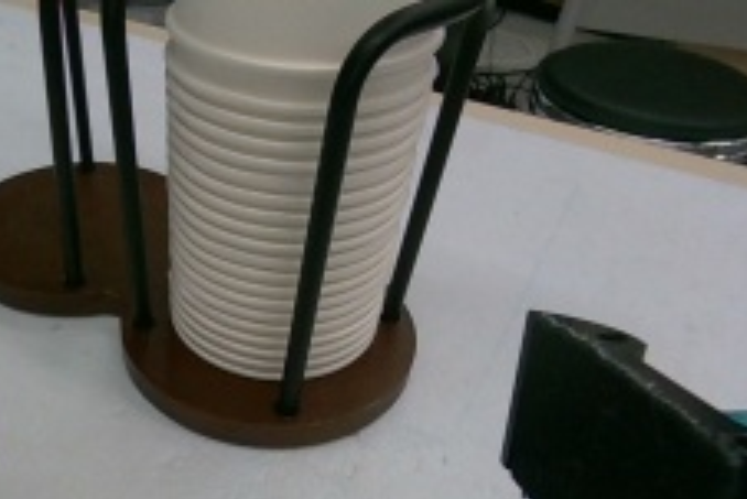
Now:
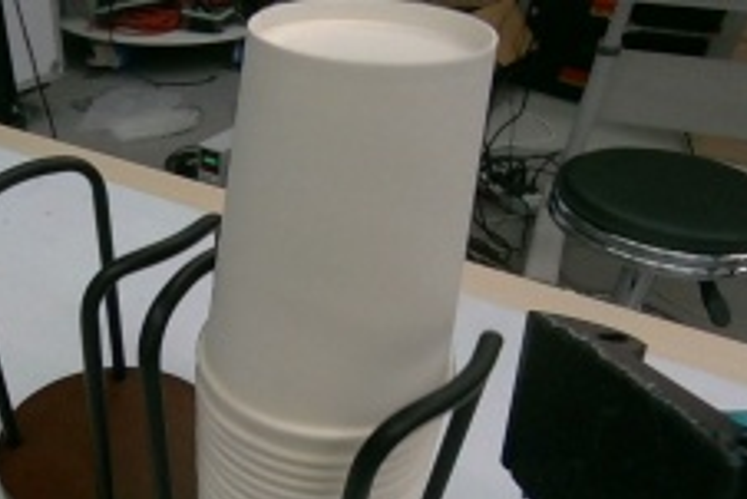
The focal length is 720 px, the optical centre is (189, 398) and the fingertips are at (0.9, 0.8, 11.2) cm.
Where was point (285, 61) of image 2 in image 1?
out of view
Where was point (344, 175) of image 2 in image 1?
out of view
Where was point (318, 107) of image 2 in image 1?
out of view
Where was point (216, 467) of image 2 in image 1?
[185, 155]
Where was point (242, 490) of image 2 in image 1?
[210, 171]
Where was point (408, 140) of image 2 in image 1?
out of view
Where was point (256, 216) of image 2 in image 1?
out of view
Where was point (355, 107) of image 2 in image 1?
out of view
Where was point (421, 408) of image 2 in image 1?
[406, 15]
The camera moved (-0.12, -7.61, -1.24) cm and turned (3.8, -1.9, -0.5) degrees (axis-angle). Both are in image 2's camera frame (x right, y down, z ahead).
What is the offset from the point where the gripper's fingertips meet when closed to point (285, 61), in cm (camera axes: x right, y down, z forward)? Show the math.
Same point in image 1: out of view, so can't triangulate
Depth ≈ 14.3 cm
Right of the camera = (x - centre x) * depth / focal length = (285 - 189) * 14.3 / 720 = 1.9 cm
Down from the camera = (y - centre y) * depth / focal length = (61 - 398) * 14.3 / 720 = -6.7 cm
From the fingertips = (right, down, depth) - fingertips = (1.9, -6.7, 14.3) - (0.9, 0.8, 11.2) = (1.0, -7.5, 3.1) cm
If I closed now, would that point be between the fingertips? no
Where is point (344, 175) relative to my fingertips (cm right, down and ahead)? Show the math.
Same point in image 1: out of view, so can't triangulate
Depth ≈ 15.0 cm
Right of the camera = (x - centre x) * depth / focal length = (344 - 189) * 15.0 / 720 = 3.2 cm
Down from the camera = (y - centre y) * depth / focal length = (175 - 398) * 15.0 / 720 = -4.6 cm
From the fingertips = (right, down, depth) - fingertips = (3.2, -4.6, 15.0) - (0.9, 0.8, 11.2) = (2.3, -5.4, 3.8) cm
If I closed now, would that point be between the fingertips? no
